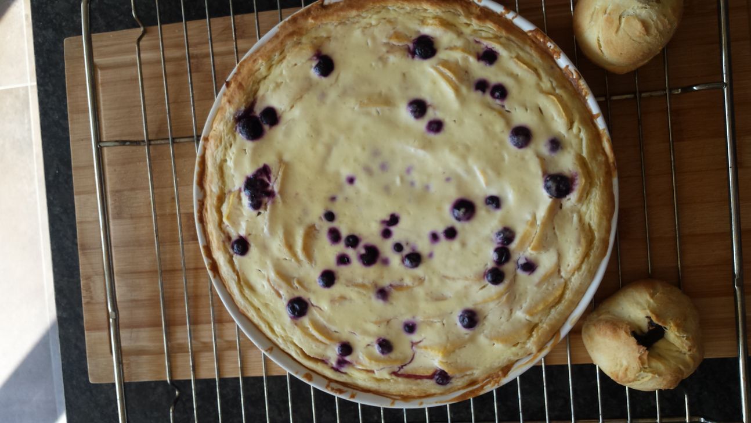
open gripper how much for the round bread roll at pixel (645, 336)?
A: 8.2 centimeters
B: 15.3 centimeters

A: 8.2 centimeters

